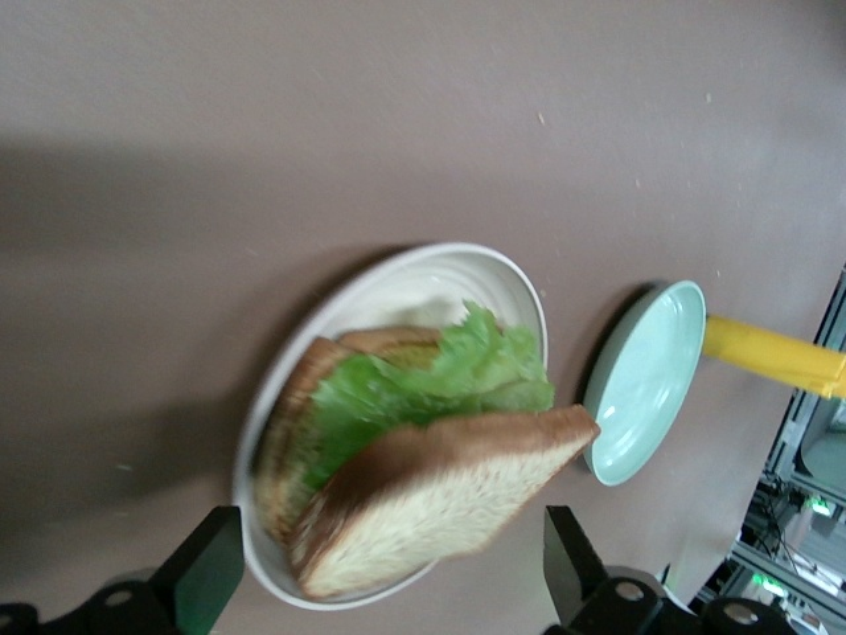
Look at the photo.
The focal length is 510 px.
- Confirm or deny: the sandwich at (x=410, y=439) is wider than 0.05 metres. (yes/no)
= yes
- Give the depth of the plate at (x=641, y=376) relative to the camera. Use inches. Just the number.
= 19.8
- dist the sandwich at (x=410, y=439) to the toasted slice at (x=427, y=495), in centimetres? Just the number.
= 2.1
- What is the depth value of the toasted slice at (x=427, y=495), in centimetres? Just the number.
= 18.7
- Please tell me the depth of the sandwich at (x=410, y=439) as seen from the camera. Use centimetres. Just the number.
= 19.2
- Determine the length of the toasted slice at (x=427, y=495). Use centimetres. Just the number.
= 14.0
